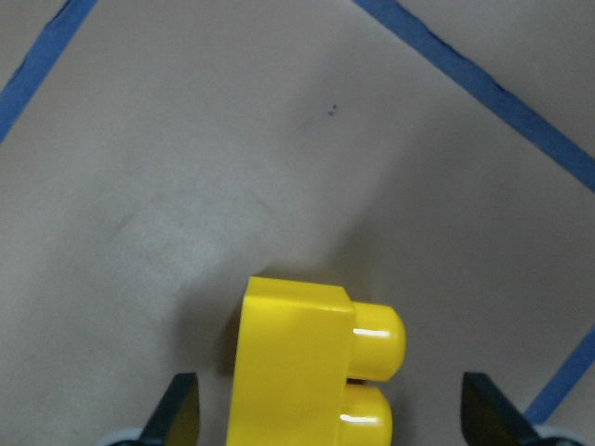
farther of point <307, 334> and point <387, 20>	Point <387, 20>
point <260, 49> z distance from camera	16.1 cm
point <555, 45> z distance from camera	16.5 cm
